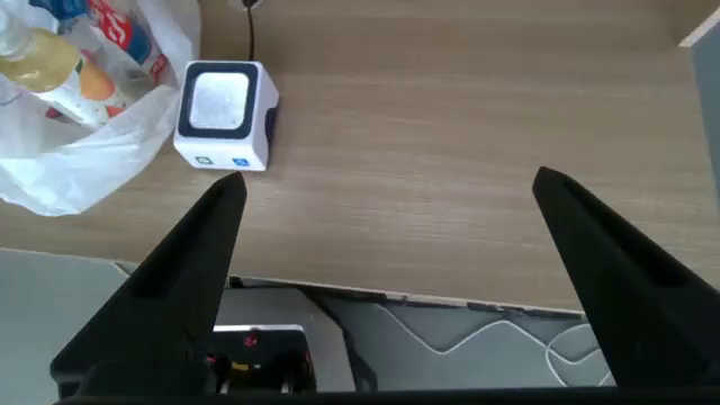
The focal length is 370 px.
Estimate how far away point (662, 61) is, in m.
0.46
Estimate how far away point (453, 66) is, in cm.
47.1
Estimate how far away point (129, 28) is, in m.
0.43
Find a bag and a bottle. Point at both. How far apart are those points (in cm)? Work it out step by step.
Bag: pixel (69, 163), depth ~ 38.7 cm
Bottle: pixel (43, 63), depth ~ 34.1 cm
Gap across the image ~ 9.0 cm
Depth gap = 38.7 - 34.1 = 4.6 cm
Straight-line distance = sqrt(gap across the image**2 + depth gap**2) = sqrt(9.0**2 + 4.6**2) = 10.1 cm
